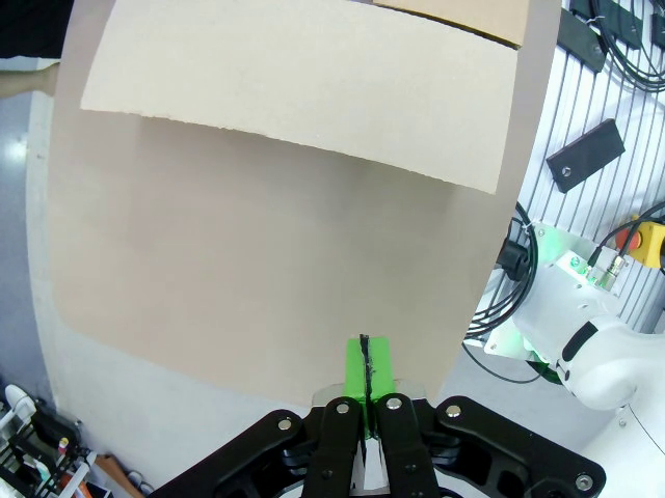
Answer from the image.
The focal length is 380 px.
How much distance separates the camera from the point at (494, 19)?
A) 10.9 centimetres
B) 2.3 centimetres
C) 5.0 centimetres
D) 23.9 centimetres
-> D)
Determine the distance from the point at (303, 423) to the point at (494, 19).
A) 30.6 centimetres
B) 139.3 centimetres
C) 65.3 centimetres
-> A)
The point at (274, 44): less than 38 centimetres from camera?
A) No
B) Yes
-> B)
